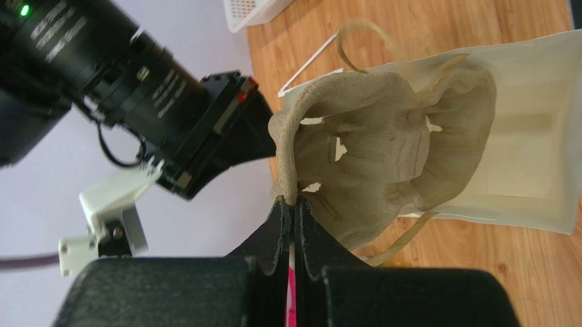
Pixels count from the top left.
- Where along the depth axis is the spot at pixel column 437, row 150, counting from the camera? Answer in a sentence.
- Along the camera's viewing axis, the spot at pixel column 437, row 150 is 21.3 cm out.
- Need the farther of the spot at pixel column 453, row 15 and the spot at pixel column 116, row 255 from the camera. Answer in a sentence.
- Ranking the spot at pixel column 453, row 15 and the spot at pixel column 116, row 255 by depth, the farther comes out as the spot at pixel column 453, row 15.
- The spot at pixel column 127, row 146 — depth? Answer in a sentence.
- The estimated depth of the spot at pixel column 127, row 146 from the camera is 67.8 cm.
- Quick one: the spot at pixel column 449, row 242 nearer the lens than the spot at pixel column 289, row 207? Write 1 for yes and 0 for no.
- 0
